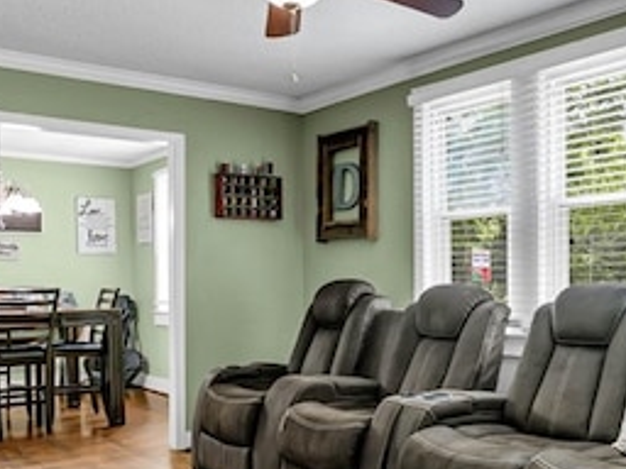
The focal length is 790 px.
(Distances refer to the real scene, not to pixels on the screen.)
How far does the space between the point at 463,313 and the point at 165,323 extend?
496cm

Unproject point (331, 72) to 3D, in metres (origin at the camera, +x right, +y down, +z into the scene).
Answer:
(0.15, -1.08, 5.38)

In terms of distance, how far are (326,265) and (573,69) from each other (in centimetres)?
251

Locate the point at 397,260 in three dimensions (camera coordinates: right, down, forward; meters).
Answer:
(0.58, 0.18, 5.21)

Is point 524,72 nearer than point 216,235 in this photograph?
Yes

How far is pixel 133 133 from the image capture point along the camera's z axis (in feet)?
18.1

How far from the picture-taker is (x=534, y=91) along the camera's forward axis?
425cm

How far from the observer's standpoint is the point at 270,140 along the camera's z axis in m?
6.08

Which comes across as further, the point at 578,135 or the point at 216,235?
the point at 216,235

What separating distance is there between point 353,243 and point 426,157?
0.96 m

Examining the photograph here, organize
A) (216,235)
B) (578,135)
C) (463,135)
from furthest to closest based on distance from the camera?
(216,235) → (463,135) → (578,135)

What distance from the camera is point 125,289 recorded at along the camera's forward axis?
9070mm

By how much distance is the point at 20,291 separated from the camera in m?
7.74

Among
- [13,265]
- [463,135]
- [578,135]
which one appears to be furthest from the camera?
[13,265]

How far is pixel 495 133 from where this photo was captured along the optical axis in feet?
14.8

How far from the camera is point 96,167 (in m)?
8.99

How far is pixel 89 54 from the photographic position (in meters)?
5.11

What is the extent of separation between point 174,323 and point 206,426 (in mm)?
1124

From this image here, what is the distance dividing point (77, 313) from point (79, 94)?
199 cm

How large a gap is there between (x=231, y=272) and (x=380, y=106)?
5.25 ft

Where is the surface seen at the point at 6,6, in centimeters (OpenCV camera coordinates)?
(-151, -113, 425)

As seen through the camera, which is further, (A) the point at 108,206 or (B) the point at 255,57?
(A) the point at 108,206

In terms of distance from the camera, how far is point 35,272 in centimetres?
862
